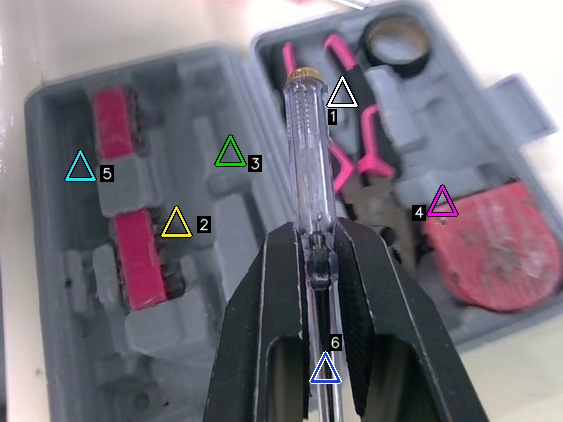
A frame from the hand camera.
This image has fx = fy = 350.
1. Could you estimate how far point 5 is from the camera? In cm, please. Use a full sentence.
The distance between the lens and point 5 is 19.1 cm.
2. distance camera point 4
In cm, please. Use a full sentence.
Along the camera's viewing axis, point 4 is 17.3 cm out.
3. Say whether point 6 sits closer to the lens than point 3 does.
yes
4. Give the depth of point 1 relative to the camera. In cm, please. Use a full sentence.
The camera sees point 1 at a depth of 19.4 cm.
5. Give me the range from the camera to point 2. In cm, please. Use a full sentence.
In this image, the depth of point 2 is roughly 17.9 cm.
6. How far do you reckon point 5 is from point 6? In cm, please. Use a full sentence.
The direct distance between point 5 and point 6 works out to 17.3 cm.
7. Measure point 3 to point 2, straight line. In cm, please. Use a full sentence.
The vector from point 3 to point 2 has a length of 4.8 cm.
